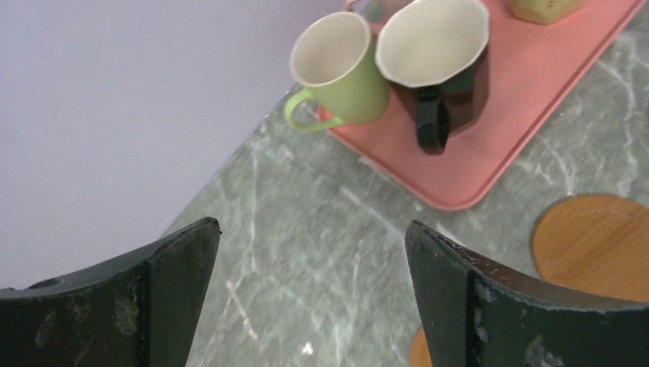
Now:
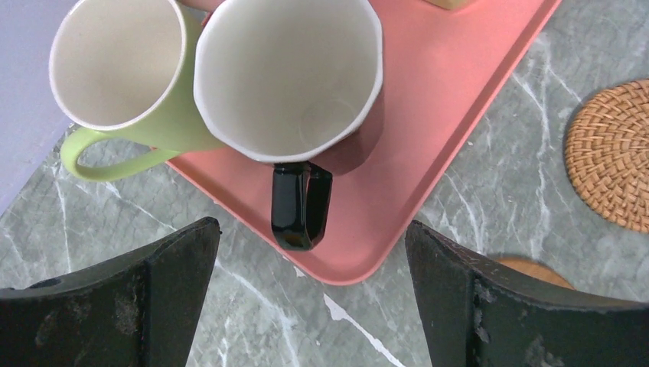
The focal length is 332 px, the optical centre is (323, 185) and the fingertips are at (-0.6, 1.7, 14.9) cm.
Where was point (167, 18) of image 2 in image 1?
[356, 35]
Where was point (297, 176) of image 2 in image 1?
[434, 102]
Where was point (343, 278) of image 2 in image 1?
[452, 205]
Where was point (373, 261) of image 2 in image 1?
[477, 195]
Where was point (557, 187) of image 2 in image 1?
[644, 142]
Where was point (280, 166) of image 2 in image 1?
[422, 91]
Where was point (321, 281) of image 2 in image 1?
[436, 206]
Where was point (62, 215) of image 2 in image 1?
[253, 172]
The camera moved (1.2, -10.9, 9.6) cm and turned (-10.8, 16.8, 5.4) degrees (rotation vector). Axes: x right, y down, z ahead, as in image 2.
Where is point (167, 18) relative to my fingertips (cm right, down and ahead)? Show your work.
Match in image 1: (356, 35)
Lens distortion: small
Corrected for the turn = (356, 35) rotated by (10.8, -16.8, -5.4) degrees = (236, -51)
Shift in x = 236 - 167 = 69 px
Pixels from centre = 236 - 323 = -87 px
Depth = (focal length · move right - pixels from centre · move ahead) / shift = (332 · 1.2 - (-87) · 9.6) / 69 = (398.4 - (-835.2)) / 69 = 1233.6 / 69 = 17.9 cm
Right of the camera ≈ -8.5 cm
Down from the camera ≈ -9.2 cm
From the fingertips = (right, down, depth) - fingertips = (-8.5, -9.2, 17.9) - (-0.6, 1.7, 14.9) = (-7.9, -10.9, 3.0) cm
Between the fingers? no
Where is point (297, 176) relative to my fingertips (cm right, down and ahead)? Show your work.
Match in image 1: (434, 102)
Lens distortion: small
Corrected for the turn = (434, 102) rotated by (10.8, -16.8, -5.4) degrees = (325, 31)
Shift in y = 31 - 176 = -145 px
Pixels from centre = 31 - 185 = -154 px
Depth = (focal length · move down - pixels from centre · move ahead) / shift = (332 · (-10.9) - (-154) · 9.6) / (-145) = (-3618.8 - (-1478.4)) / (-145) = -2140.4 / (-145) = 14.8 cm
Right of the camera = (x - centre x) · depth / focal length = (297 - 323) · 14.8 / 332 = -1.2 cm
Down from the camera = (y - centre y) · depth / focal length = (176 - 185) · 14.8 / 332 = -0.4 cm
From the fingertips = (right, down, depth) - fingertips = (-1.2, -0.4, 14.8) - (-0.6, 1.7, 14.9) = (-0.6, -2.1, -0.1) cm
Between the fingers? no
